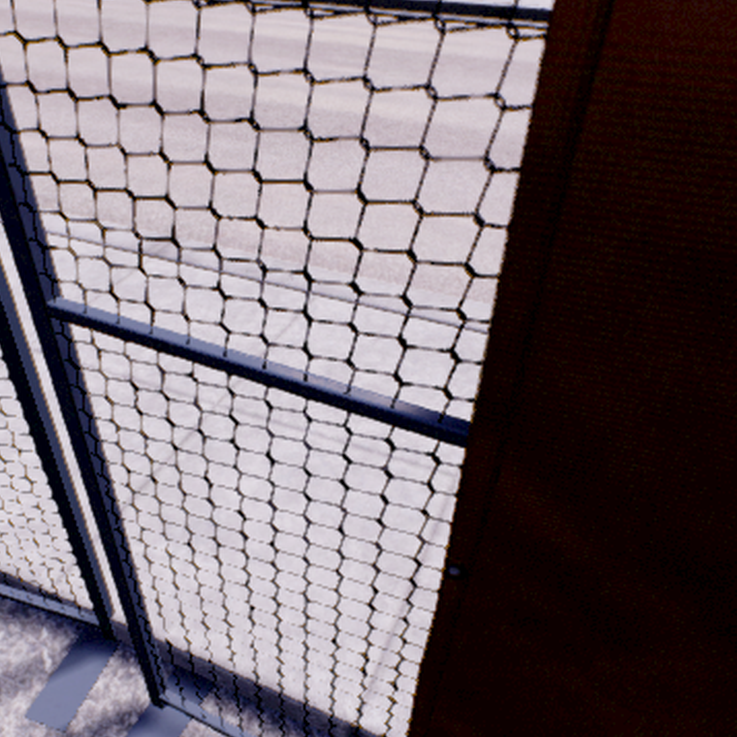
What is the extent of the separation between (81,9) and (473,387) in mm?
14354

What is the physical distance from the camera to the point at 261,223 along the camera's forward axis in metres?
0.95

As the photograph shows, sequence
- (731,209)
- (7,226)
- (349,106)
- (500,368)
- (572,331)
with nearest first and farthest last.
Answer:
(731,209)
(572,331)
(500,368)
(7,226)
(349,106)

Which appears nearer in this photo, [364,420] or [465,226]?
[364,420]

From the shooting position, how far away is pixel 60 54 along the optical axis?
1069cm

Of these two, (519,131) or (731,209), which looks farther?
(519,131)

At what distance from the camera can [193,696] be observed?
2.18m

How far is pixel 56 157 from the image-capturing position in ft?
22.7

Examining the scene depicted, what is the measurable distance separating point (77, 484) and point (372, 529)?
1324 mm

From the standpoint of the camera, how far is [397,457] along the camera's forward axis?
309cm

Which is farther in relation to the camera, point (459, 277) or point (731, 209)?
point (459, 277)

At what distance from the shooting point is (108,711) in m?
2.12

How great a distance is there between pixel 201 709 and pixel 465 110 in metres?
8.24

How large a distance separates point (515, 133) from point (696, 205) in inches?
318

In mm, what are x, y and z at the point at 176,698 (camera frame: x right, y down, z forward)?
(-653, 1123, 2080)

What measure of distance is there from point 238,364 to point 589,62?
695mm

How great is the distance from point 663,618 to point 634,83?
0.67 metres

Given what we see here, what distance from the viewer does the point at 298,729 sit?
2.13 m

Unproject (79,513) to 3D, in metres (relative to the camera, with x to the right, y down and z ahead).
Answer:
(-0.91, 0.46, 1.96)

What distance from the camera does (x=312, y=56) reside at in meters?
11.1

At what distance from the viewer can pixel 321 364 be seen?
12.0ft

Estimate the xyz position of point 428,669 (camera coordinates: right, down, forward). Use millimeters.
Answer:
(104, 541, 1138)

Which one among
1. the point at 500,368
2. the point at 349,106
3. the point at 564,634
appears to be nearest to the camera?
the point at 500,368
